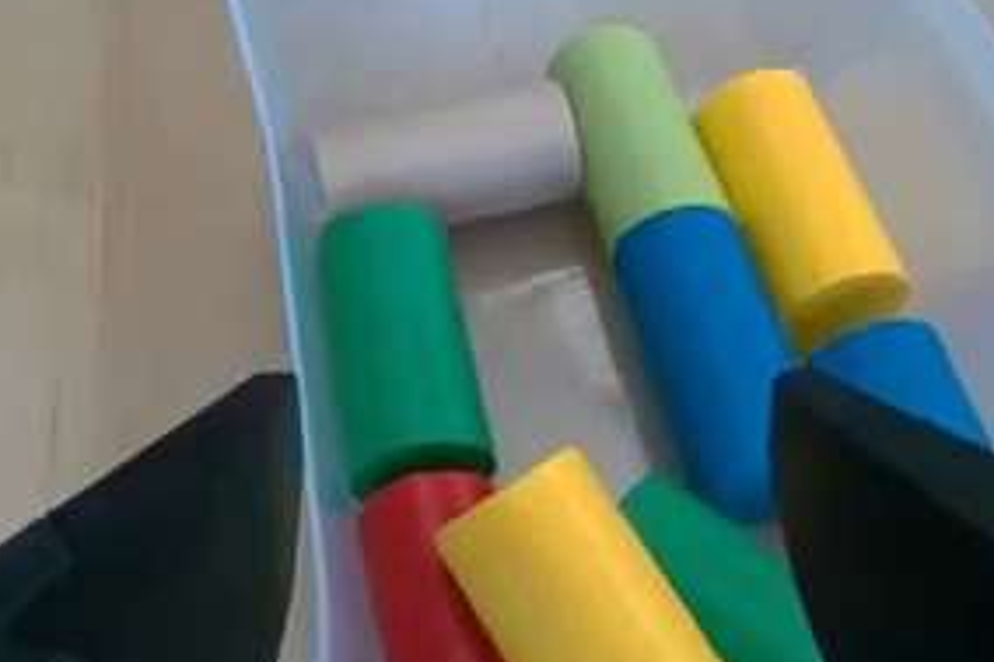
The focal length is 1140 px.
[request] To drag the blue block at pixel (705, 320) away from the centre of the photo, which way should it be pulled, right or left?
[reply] right
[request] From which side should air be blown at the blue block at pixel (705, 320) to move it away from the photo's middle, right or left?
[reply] left
